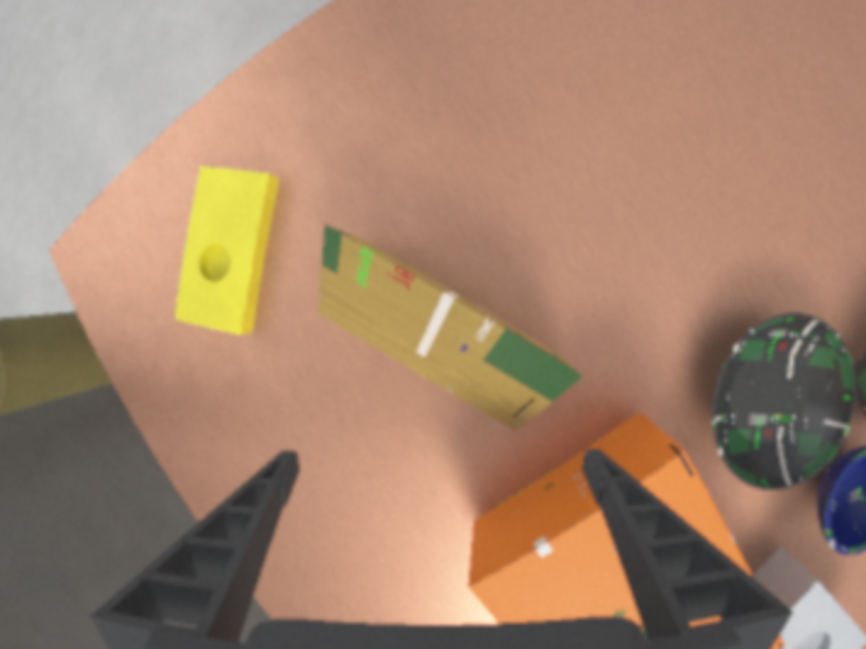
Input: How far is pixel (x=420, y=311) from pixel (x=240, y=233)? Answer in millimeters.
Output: 133
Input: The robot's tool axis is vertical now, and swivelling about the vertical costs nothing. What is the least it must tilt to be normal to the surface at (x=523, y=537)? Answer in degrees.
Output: 90
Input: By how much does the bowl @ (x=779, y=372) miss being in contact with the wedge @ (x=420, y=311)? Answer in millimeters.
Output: 91
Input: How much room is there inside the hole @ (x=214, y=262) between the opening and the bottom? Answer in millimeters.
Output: 11
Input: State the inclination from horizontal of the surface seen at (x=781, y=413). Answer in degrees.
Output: 0
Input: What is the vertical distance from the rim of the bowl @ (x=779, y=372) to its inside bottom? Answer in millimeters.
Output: 26
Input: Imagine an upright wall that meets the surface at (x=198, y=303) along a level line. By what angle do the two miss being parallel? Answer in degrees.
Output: 90
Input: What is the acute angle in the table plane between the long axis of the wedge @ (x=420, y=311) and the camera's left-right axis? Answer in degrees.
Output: 30
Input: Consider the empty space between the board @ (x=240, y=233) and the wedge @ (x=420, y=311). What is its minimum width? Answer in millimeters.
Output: 44
